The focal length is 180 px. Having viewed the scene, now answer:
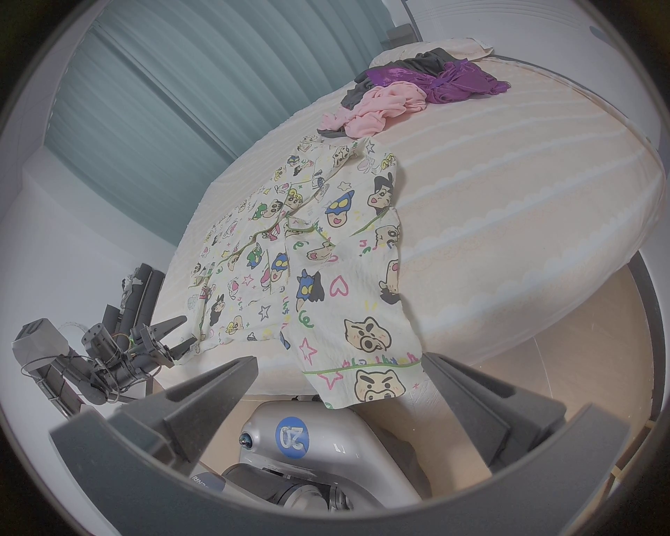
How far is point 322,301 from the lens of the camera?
7.45 inches

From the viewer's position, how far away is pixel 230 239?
17.13 inches

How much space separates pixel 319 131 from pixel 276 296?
0.502 meters

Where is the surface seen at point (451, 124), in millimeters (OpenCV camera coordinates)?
(218, -267, 241)

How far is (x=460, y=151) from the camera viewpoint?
0.207 metres

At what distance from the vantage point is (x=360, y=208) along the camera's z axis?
0.225 meters

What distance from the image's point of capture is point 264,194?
434 millimetres

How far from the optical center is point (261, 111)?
1.084m

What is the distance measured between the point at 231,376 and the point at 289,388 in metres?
0.181

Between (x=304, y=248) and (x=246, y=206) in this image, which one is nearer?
(x=304, y=248)

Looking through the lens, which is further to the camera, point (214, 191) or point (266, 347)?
point (214, 191)

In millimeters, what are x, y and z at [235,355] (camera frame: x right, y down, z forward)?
(-158, 140, 249)

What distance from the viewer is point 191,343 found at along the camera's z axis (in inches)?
11.81

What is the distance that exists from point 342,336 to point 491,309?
14.4 cm

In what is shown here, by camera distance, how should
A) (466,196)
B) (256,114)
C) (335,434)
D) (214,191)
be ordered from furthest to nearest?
(256,114)
(214,191)
(335,434)
(466,196)

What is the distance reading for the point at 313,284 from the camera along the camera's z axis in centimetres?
20.1

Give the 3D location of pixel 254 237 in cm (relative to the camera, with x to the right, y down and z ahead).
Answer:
(-16.3, -6.3, 34.7)

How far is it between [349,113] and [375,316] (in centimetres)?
45.4

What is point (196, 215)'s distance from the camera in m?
0.957

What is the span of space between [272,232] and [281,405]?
1.346 feet

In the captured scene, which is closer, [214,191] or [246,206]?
[246,206]

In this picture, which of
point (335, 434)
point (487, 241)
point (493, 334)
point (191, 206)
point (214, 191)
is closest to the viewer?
point (493, 334)

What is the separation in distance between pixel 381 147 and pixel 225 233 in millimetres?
466
